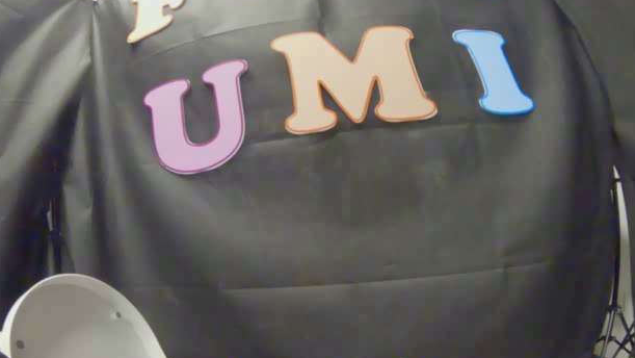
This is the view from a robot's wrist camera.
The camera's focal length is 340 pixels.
<question>The surface at (173,241) is how far from the surface at (69,146), in millimeters?</question>
<answer>roughly 480 mm</answer>
<question>What's the distance to the surface at (328,172) from the camera position, in millimeters?</question>
<answer>roughly 775 mm</answer>
<question>please estimate depth for the surface at (323,111)
Use millimeters.</question>
<answer>roughly 808 mm</answer>
<question>Which has more distance from the camera: the surface at (285,36) or the surface at (341,307)?</question>
<answer>the surface at (285,36)</answer>
<question>Of the surface at (69,146) and the surface at (144,14), which is a longer way from the camera?</question>
<answer>the surface at (144,14)</answer>
<question>Give the depth of the surface at (173,241) relative to the camera. Use millimeters.</question>
<answer>roughly 790 mm</answer>
